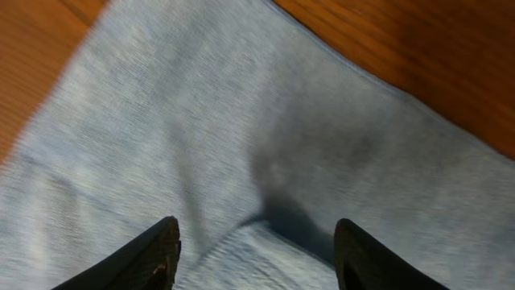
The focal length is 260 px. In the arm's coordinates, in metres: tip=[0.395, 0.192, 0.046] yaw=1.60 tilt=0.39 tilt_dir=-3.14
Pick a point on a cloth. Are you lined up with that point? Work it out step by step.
Cloth: at (210, 123)
Spot straight below the gripper: (254, 200)
Error right in the image ≈ -0.025 m
Error up in the image ≈ 0.044 m
Image right, in the arm's axes = (cos(yaw), sin(yaw)) = (cos(1.60), sin(1.60)) = (-0.029, 1.000)
Image up, in the arm's axes = (-sin(yaw), cos(yaw)) = (-1.000, -0.029)
Move = error right · image right + error up · image up = -0.025 · (-0.029, 1.000) + 0.044 · (-1.000, -0.029) = (-0.043, -0.026) m
Goal = tip + move = (0.395, 0.192) + (-0.043, -0.026) = (0.352, 0.166) m
Distance to move = √((-0.043)² + (-0.026)²) = 0.050 m
Lined up (within 0.02 m)? 0.050 ≥ 0.02, so no
